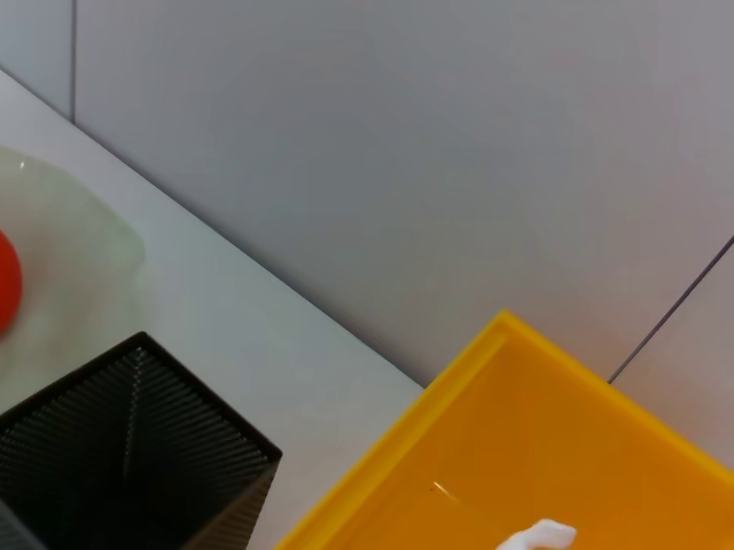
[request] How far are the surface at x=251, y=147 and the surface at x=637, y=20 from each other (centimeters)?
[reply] 23
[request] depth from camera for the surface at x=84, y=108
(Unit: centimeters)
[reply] 50
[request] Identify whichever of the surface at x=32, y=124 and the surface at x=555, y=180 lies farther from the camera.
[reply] surface at x=32, y=124
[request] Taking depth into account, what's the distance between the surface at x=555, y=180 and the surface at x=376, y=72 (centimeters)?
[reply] 10
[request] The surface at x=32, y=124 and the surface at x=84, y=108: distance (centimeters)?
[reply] 4
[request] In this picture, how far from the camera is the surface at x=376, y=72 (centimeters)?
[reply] 35
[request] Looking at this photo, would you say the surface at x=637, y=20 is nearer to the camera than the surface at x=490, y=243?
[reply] Yes
